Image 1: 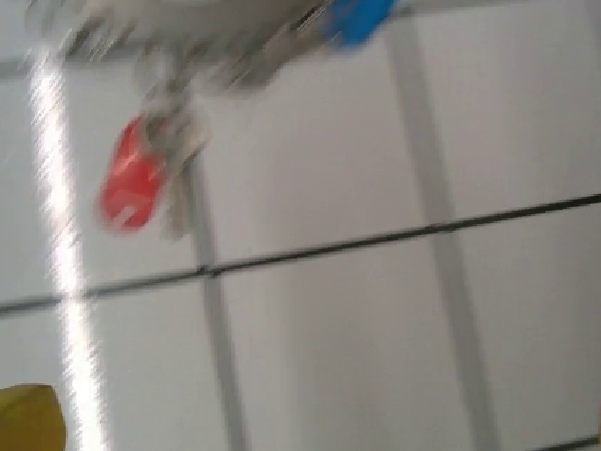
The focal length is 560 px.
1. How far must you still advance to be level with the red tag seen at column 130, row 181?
0.144 meters from the fingertips.
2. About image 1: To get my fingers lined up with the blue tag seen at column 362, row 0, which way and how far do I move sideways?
Close to 0.016 meters to the right.
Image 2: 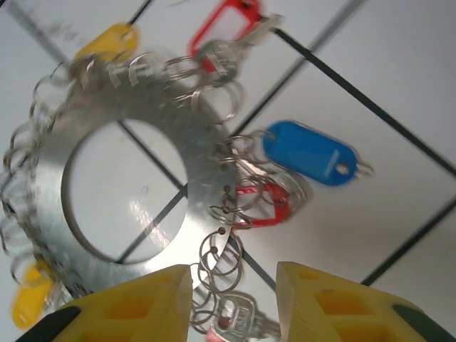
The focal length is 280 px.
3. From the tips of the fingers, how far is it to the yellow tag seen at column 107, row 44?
Around 0.166 meters, I'd say.
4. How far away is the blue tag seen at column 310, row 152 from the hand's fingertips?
Something like 0.078 meters.
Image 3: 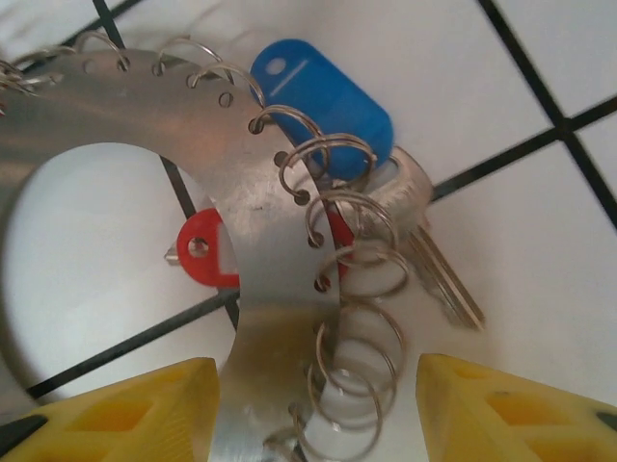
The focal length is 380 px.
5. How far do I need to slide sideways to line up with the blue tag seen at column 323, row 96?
Should be 0.002 meters to the right.
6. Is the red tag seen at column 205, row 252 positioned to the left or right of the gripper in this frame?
left
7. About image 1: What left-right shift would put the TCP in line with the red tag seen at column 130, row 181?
Just about 0.081 meters to the left.
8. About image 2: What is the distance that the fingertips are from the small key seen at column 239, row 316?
I'd put it at 0.071 meters.
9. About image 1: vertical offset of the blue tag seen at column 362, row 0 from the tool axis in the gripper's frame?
A correction of 0.045 meters up.
